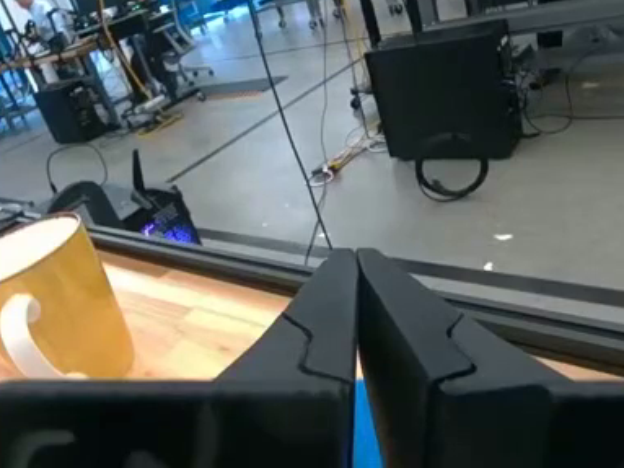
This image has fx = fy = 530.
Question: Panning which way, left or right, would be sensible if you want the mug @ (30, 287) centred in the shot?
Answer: Left

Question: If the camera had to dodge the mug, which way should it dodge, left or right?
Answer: Right

